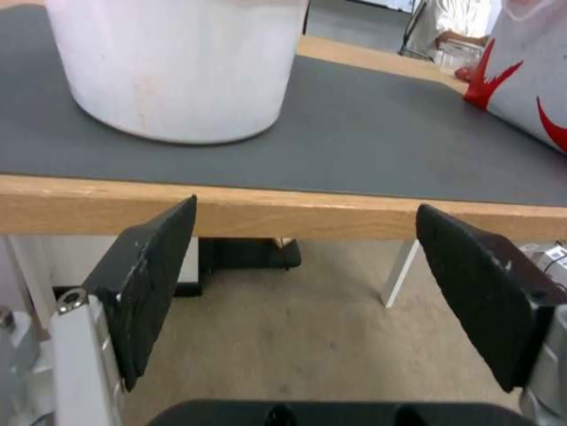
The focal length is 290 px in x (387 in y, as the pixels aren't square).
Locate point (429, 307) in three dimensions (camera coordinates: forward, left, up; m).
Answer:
(1.314, -0.678, -0.322)

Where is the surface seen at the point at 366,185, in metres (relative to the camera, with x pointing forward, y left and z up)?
(0.251, -0.074, 0.019)

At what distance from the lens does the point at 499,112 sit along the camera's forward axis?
0.491 m

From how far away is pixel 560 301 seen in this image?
73 millimetres

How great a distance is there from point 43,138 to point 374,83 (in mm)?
480

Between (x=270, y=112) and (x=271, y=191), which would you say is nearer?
(x=271, y=191)

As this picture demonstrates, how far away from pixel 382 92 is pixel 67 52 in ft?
1.422

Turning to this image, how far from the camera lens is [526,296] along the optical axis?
0.245 ft

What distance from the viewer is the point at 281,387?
37.39 inches

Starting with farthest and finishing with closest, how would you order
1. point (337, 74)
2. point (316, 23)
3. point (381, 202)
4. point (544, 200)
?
point (316, 23)
point (337, 74)
point (544, 200)
point (381, 202)

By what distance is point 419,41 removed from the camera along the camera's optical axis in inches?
82.09

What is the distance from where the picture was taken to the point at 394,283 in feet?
3.950

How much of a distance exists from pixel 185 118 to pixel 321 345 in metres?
0.986

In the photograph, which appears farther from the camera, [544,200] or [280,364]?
[280,364]

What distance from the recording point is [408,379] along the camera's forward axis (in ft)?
3.457

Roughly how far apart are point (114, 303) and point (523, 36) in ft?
1.935

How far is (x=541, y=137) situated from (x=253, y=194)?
48.6cm

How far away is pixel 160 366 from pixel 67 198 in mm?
871

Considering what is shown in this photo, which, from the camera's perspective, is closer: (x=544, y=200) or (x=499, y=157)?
(x=544, y=200)

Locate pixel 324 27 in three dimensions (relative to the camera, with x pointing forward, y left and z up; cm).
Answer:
(284.0, -42.0, 139.8)

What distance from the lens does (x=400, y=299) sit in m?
1.318

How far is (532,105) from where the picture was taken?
43.4cm

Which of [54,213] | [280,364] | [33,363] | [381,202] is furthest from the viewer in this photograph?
[280,364]
